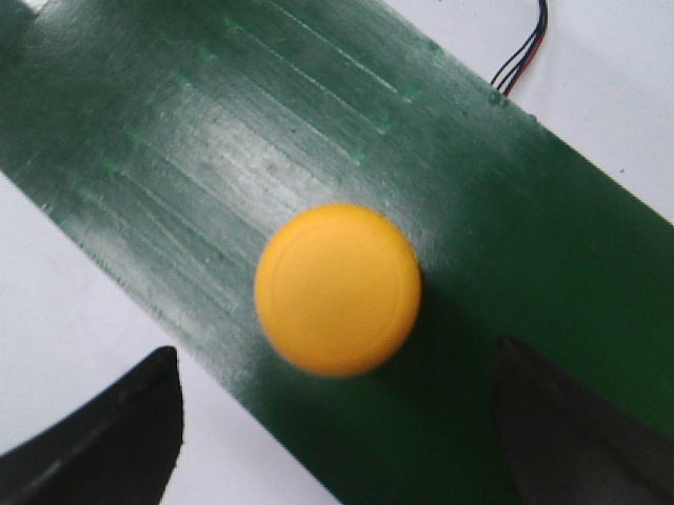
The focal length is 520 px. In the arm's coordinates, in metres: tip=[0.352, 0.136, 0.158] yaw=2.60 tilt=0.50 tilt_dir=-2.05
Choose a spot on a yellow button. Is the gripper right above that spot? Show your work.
Yellow button: at (338, 278)
Where the gripper would land: (346, 381)
Error right in the picture ≈ -0.002 m
Error up in the picture ≈ 0.023 m
Picture right, in the arm's axes = (cos(yaw), sin(yaw)) = (cos(2.60), sin(2.60)) = (-0.857, 0.516)
Picture up, in the arm's axes = (-sin(yaw), cos(yaw)) = (-0.516, -0.857)
Move = error right × picture right + error up × picture up = -0.002 × (-0.857, 0.516) + 0.023 × (-0.516, -0.857) = (-0.010, -0.021) m
Target = tip + move = (0.352, 0.136) + (-0.010, -0.021) = (0.342, 0.115) m
Distance to move = √((-0.010)² + (-0.021)²) = 0.023 m
Lined up (within 0.02 m)? 0.023 ≥ 0.02, so no
